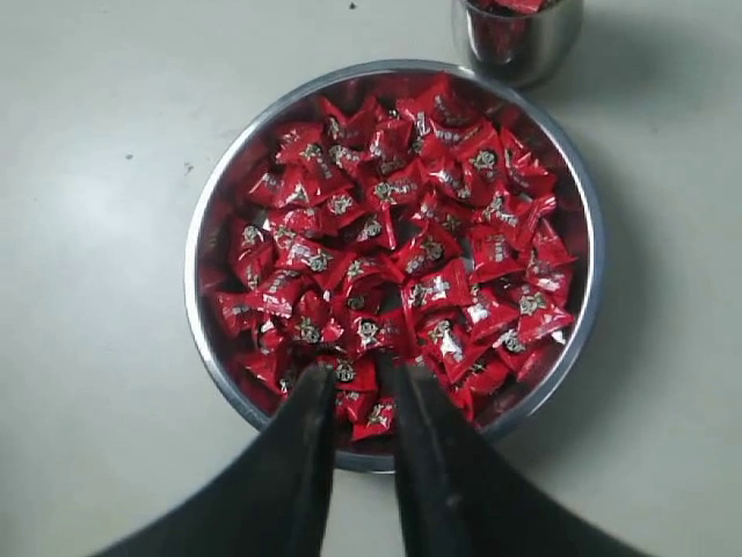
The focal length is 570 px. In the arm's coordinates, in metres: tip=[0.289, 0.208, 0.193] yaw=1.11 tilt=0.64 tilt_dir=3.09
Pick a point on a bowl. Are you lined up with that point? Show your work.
Bowl: pixel (392, 78)
Where the gripper would land if lowered vertically: (465, 396)
Error right in the image ≈ -0.039 m
Error up in the image ≈ 0.187 m
Image right, in the arm's axes = (cos(yaw), sin(yaw)) = (cos(1.11), sin(1.11)) = (0.445, 0.896)
Image up, in the arm's axes = (-sin(yaw), cos(yaw)) = (-0.896, 0.445)
Move = error right × image right + error up × image up = -0.039 × (0.445, 0.896) + 0.187 × (-0.896, 0.445) = (-0.185, 0.048) m
Target = tip + move = (0.289, 0.208) + (-0.185, 0.048) = (0.104, 0.256) m
Distance to move = √((-0.185)² + 0.048²) = 0.191 m
Lined up (within 0.02 m)? 0.191 ≥ 0.02, so no
